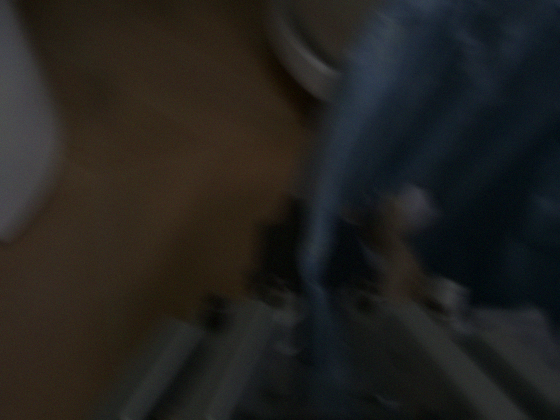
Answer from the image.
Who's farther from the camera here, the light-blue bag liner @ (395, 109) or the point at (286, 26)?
point at (286, 26)
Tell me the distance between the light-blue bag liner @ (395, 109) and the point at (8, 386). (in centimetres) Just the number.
47.9
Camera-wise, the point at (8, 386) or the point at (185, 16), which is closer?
point at (8, 386)
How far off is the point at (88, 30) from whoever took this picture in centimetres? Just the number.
60.0
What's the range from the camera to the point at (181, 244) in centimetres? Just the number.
46.6
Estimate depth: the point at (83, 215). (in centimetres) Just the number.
45.6
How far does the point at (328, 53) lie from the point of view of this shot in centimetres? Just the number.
52.0
